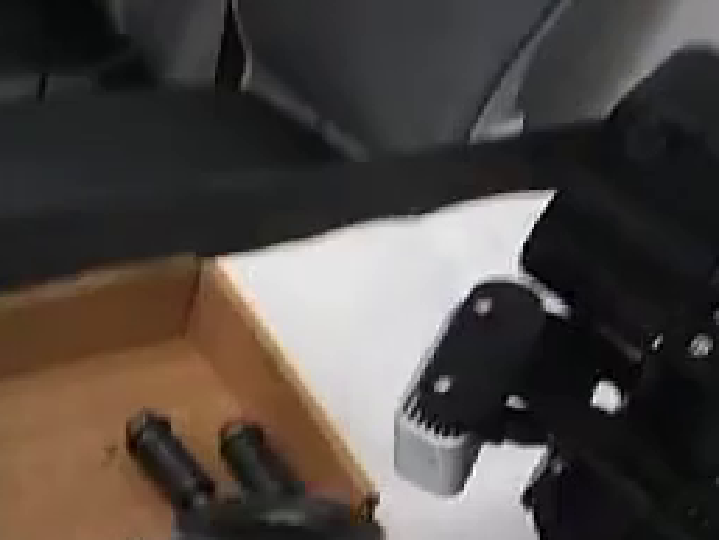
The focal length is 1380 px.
camera to the spot at [482, 23] distance pls 1.056 meters.
Could you tell me how far apart the spot at [482, 23] and the spot at [393, 398] really are? 0.502 meters.
The spot at [393, 398] vs the spot at [160, 535]: is the first one farther from the camera? Yep.
Along the viewing direction, how far away is the spot at [15, 174]? 1.231 meters.
Which object has the greater depth, the spot at [695, 233] or the spot at [26, 166]? The spot at [26, 166].
How far into the scene is the spot at [236, 158], counting from the camera? 1.310 meters.
